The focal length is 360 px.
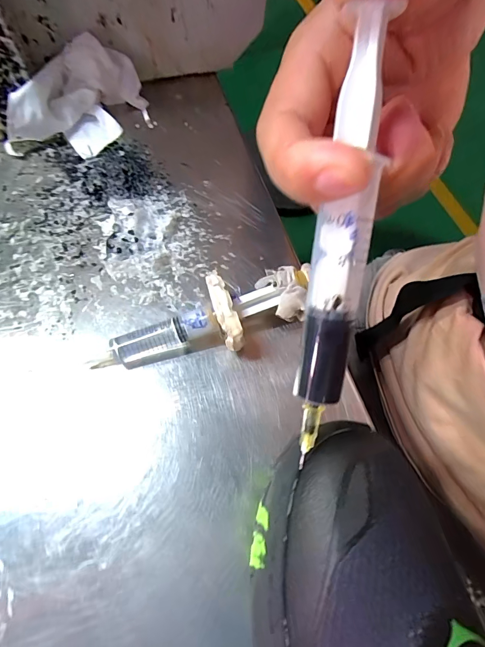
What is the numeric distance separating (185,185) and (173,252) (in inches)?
2.54

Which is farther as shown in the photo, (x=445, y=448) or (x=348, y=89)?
(x=445, y=448)

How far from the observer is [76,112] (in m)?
0.30

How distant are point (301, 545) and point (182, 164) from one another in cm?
27.5

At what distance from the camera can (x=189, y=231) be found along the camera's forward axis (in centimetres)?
26.8

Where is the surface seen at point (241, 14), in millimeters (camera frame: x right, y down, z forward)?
(-2, -259, 312)

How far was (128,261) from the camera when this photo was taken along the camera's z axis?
25.0 centimetres

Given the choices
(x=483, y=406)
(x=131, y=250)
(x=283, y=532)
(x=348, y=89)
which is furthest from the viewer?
(x=483, y=406)

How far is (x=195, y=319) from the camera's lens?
213 mm

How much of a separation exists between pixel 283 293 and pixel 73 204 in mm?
177

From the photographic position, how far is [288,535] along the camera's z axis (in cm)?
12.8

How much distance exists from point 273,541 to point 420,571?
4.8 cm

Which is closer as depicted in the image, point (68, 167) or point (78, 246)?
point (78, 246)

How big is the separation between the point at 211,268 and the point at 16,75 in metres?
0.20

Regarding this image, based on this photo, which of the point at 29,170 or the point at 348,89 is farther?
the point at 29,170

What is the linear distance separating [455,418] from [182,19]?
1.275 feet

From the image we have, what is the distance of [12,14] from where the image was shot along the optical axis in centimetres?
25.8

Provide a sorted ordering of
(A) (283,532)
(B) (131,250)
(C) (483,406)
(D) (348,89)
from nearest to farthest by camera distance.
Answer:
1. (D) (348,89)
2. (A) (283,532)
3. (B) (131,250)
4. (C) (483,406)

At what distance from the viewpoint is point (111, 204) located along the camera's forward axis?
0.26 meters

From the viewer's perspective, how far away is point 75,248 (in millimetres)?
254

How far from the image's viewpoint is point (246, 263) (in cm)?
25.9

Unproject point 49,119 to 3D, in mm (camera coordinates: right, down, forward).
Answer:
(-152, -160, 281)

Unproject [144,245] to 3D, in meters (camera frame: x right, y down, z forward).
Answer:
(-0.070, -0.054, 0.253)
